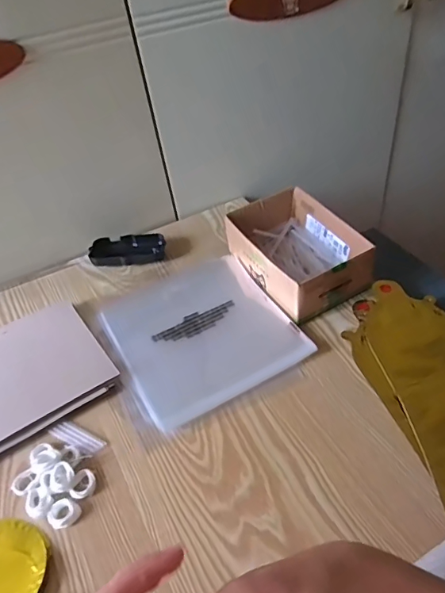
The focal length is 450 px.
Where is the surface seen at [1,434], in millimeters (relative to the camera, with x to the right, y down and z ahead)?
(-238, 152, 503)

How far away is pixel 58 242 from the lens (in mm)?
766

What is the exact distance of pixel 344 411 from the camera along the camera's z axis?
481 mm

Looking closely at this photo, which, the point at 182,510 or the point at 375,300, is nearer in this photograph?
the point at 182,510

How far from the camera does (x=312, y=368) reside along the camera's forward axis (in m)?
0.53

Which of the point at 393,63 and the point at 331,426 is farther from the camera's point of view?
the point at 393,63

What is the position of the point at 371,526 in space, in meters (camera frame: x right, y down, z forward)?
(0.137, 0.212, 0.391)

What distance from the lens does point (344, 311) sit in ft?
1.93

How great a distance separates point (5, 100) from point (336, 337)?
1.840ft

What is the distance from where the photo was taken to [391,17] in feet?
2.50

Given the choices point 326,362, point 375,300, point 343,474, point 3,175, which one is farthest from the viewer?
point 3,175

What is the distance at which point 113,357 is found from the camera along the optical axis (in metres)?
0.57

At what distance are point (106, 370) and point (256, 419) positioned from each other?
191 millimetres

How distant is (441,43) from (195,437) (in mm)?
1850

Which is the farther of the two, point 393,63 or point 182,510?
point 393,63

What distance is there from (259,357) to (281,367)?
3.0 cm

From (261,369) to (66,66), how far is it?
20.16 inches

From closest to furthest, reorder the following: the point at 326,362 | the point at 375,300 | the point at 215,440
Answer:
the point at 215,440 < the point at 326,362 < the point at 375,300

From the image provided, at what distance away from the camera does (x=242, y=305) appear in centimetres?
61.3

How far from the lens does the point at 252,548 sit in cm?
39.0

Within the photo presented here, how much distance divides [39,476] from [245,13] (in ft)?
2.09

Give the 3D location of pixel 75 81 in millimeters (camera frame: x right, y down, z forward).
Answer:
(-210, -309, 701)

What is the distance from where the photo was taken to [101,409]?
52.2 cm
